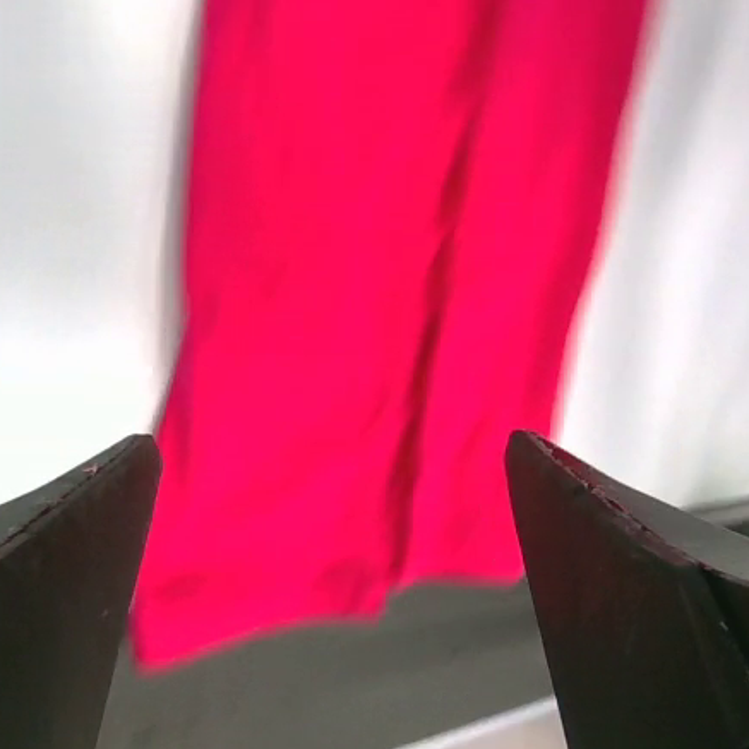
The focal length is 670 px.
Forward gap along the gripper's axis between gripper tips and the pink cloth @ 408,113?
167 mm.
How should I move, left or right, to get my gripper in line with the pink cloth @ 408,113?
Right.
